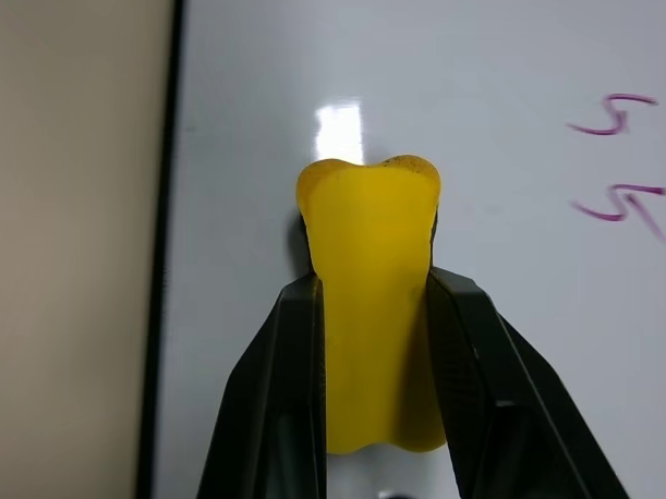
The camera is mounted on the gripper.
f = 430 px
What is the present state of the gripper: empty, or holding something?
Holding a yellow object
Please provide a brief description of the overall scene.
A black two-fingered gripper holds a yellow, block-like object in front of a whiteboard. Purple marker strokes are visible on the right side of the board, and a bright reflection appears near the top of the yellow object. A blurred beige surface lies to the left, beyond the dark edge of the board.
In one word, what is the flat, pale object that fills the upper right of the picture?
Whiteboard
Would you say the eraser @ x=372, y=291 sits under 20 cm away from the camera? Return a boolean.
true
